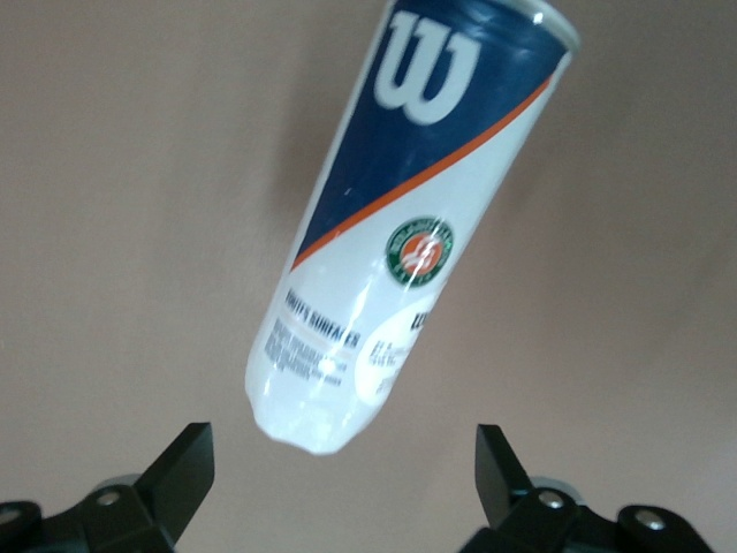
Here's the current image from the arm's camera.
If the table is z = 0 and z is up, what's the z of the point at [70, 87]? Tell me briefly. The point at [70, 87] is 0mm above the table.
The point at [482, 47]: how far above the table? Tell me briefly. Relative to the table, the height of the point at [482, 47] is 75mm.
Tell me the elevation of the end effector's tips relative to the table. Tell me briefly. The tool tip's height over the table is 107mm.
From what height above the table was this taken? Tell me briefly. The lens's height over the table is 237mm.
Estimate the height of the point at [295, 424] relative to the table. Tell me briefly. Measured up from the table, the point at [295, 424] is at 68mm.
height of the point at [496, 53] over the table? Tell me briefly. Relative to the table, the height of the point at [496, 53] is 75mm.
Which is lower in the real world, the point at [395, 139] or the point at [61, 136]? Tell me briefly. Of the point at [395, 139] and the point at [61, 136], the point at [61, 136] is lower.
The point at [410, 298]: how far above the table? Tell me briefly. Measured up from the table, the point at [410, 298] is at 71mm.
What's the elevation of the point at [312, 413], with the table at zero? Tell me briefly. Relative to the table, the height of the point at [312, 413] is 70mm.
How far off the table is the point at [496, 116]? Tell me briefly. Relative to the table, the height of the point at [496, 116] is 73mm.
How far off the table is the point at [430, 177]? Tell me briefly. Measured up from the table, the point at [430, 177] is at 74mm.
